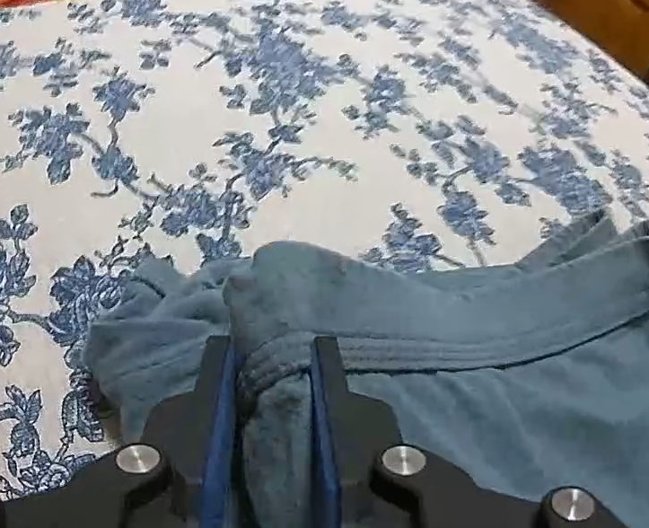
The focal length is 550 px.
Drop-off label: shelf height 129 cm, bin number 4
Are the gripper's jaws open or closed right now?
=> They are partly open, with a fold of fabric between them.
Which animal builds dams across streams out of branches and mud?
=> Beavers build dams out of branches and mud.
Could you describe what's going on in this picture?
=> A dark two-fingered gripper is at a piece of blue-grey clothing, with a fold of the fabric between its fingers. The garment lies on a pale cloth printed with blue flowers and branches. A bit of orange-brown shows in the top right corner.
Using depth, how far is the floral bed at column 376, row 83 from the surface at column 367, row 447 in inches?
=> It's about 9.9 inches.
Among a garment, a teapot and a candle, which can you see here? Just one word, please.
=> Garment
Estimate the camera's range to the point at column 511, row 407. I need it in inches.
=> Approximately 6.4 inches.
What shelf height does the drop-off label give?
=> 129 cm
